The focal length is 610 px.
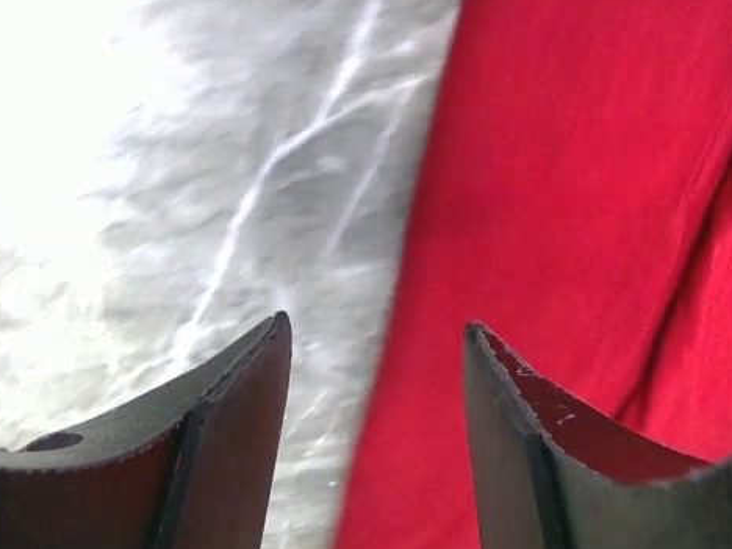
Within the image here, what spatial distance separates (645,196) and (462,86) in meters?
0.08

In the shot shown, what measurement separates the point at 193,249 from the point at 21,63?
65 mm

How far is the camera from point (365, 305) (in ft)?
0.70

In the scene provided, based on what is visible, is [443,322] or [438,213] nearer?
[438,213]

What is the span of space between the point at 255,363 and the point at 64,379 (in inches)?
4.42

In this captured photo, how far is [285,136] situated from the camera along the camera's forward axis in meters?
0.18

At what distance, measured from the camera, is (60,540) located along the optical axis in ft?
0.18

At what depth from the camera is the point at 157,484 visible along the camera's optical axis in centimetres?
7.2

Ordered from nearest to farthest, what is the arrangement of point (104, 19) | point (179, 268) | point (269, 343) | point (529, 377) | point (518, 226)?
point (529, 377)
point (269, 343)
point (104, 19)
point (179, 268)
point (518, 226)

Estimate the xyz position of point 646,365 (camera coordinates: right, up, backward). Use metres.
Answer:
(0.122, -0.039, -0.260)

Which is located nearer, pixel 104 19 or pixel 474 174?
pixel 104 19

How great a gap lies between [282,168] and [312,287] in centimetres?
4.2

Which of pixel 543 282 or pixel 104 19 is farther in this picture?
pixel 543 282

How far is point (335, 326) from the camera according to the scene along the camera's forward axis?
0.700ft

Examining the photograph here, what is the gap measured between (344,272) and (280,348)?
0.226 feet

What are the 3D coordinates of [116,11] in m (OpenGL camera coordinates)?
(-0.061, 0.064, -0.150)

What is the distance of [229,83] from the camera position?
165 mm

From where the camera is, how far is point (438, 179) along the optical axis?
194mm

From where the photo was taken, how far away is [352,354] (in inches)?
8.71

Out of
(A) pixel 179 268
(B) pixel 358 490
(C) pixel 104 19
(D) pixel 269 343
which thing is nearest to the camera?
(D) pixel 269 343

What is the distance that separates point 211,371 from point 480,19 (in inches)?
4.93

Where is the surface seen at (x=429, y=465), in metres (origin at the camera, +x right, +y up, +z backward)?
(0.027, -0.080, -0.257)

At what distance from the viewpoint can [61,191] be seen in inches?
6.63
